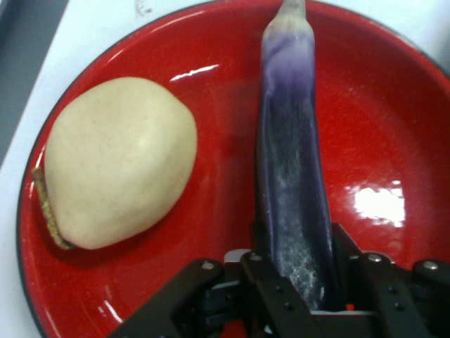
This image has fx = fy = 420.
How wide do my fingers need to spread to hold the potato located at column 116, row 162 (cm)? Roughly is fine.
~9 cm
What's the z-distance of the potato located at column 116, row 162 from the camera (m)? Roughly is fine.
~0.20 m
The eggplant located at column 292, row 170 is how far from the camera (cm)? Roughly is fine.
~18 cm
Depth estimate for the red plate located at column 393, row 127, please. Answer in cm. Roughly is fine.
~25 cm
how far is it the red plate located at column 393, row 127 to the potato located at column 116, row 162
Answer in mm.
~162 mm
